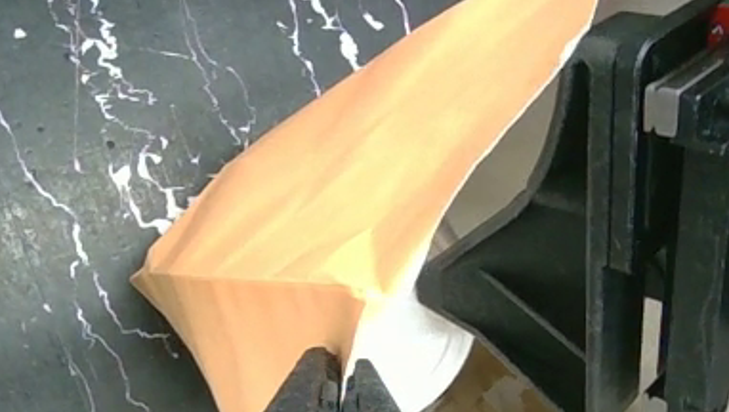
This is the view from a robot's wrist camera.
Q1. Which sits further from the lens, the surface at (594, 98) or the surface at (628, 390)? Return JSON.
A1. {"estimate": "surface at (628, 390)"}

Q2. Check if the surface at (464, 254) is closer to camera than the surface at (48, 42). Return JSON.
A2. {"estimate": true}

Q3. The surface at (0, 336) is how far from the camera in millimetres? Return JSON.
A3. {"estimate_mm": 343}

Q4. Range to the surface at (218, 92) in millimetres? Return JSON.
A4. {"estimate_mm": 390}

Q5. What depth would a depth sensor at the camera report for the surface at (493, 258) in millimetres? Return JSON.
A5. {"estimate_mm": 223}

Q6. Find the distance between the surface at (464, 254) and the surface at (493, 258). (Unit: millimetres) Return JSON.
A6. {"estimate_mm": 9}

